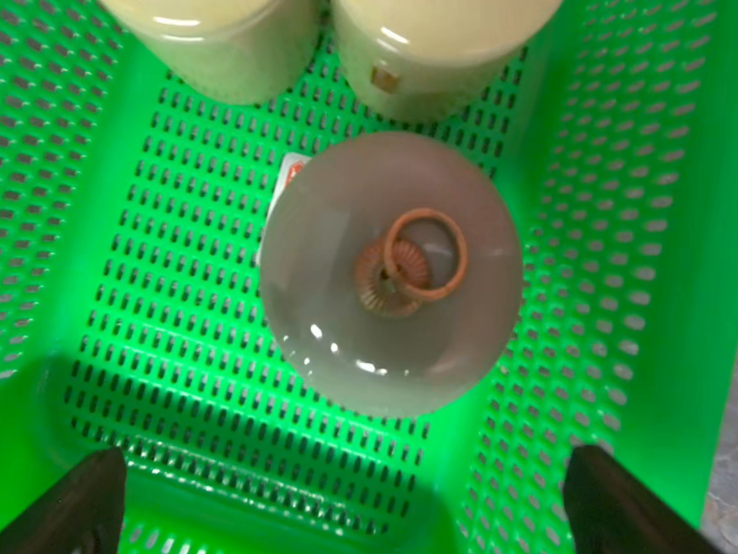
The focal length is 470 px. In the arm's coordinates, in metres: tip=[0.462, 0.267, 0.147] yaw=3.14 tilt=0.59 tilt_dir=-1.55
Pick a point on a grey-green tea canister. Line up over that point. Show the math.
Grey-green tea canister: at (390, 272)
Spot straight below the gripper: (341, 412)
Offset right in the image ≈ 0.014 m
Offset up in the image ≈ 0.040 m
Image right, in the arm's axes = (cos(yaw), sin(yaw)) = (cos(3.14), sin(3.14)) = (-1.000, 0.002)
Image up, in the arm's axes = (-sin(yaw), cos(yaw)) = (-0.002, -1.000)
Move = offset right × image right + offset up × image up = 0.014 × (-1.000, 0.002) + 0.040 × (-0.002, -1.000) = (-0.014, -0.040) m
Target = tip + move = (0.462, 0.267) + (-0.014, -0.040) = (0.448, 0.227) m
Distance to move = √((-0.014)² + (-0.040)²) = 0.042 m
Already lined up (within 0.02 m)? 0.042 ≥ 0.02, so no
